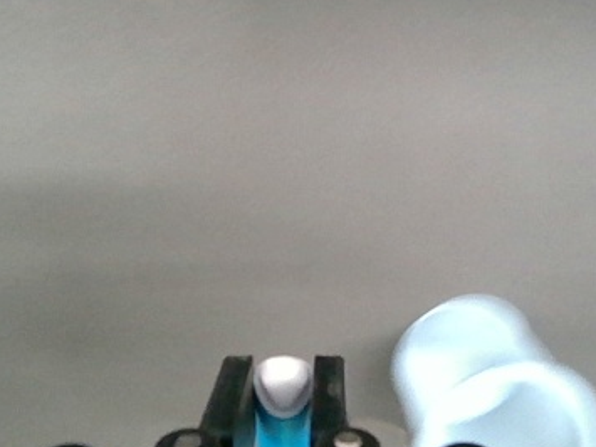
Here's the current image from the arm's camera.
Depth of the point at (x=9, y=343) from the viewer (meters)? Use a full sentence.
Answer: Relative to the camera, the point at (x=9, y=343) sits at a depth of 0.408 meters.
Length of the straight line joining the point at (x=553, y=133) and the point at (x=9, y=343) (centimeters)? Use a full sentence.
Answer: The point at (x=553, y=133) and the point at (x=9, y=343) sit about 35.7 centimeters from each other.
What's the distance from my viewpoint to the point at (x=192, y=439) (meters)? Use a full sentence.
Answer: Relative to the camera, the point at (x=192, y=439) sits at a depth of 0.125 meters.
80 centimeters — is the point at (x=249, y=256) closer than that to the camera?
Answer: yes
